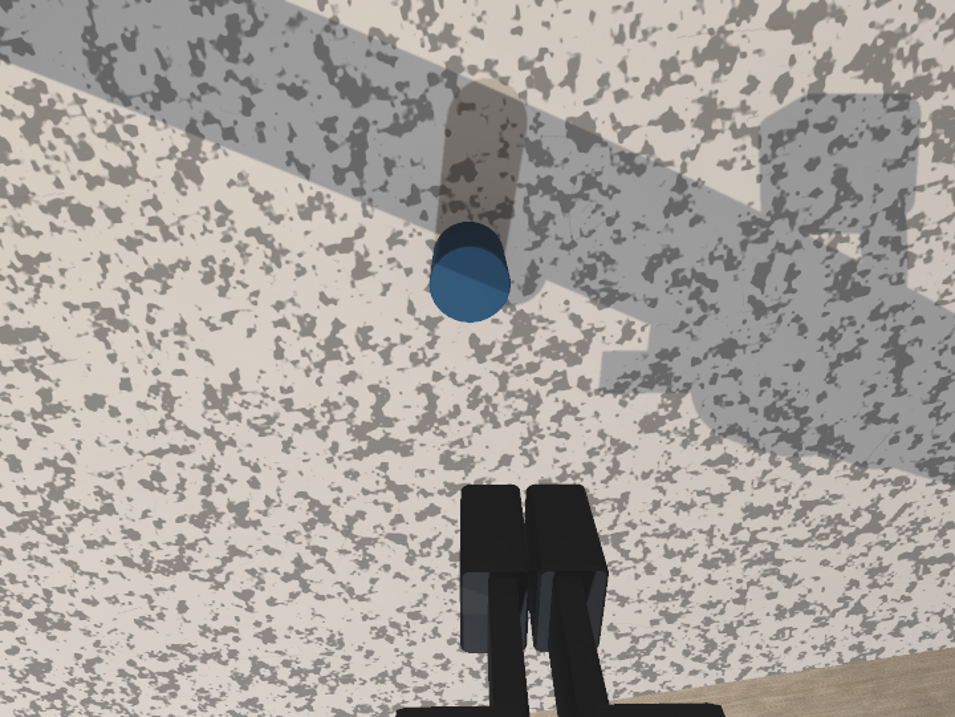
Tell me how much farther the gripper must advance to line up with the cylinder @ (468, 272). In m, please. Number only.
0.110
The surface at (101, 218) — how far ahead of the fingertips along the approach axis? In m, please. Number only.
0.142
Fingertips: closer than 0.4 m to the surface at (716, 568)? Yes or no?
Yes
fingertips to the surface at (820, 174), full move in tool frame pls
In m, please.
0.125 to the right / 0.042 up / 0.145 forward
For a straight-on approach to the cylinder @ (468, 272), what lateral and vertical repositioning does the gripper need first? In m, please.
0.009 to the left / 0.014 up
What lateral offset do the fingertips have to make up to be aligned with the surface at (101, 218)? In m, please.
0.150 to the left
